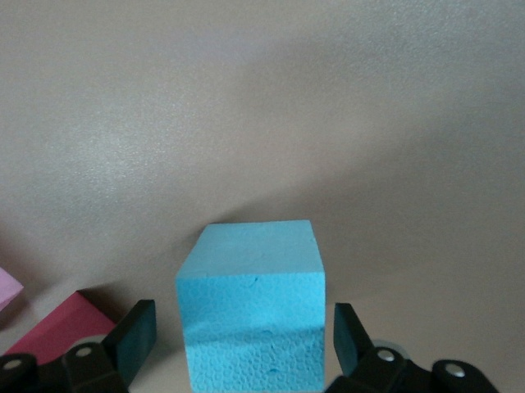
To slide the light blue block at (250, 303) horizontally in the image until it touches the red block at (57, 327), which way does the light blue block at (250, 303) move, left or right? -> left
Which side of the red block at (57, 327) is the light blue block at (250, 303) on, left or right? -> right
